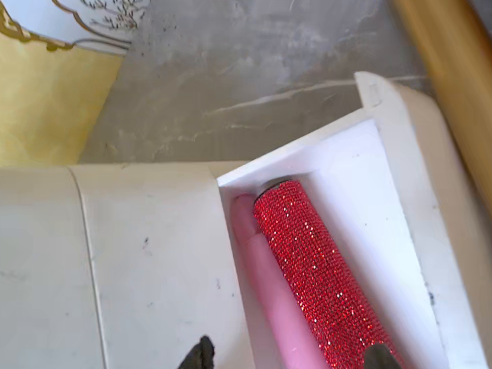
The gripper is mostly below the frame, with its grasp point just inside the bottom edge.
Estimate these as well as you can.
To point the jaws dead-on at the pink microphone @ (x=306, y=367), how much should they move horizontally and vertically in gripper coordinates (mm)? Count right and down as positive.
[16, 113]

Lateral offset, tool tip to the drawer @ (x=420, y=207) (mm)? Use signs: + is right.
57

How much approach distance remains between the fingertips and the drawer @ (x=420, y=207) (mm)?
55

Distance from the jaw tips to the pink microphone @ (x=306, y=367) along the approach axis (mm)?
77

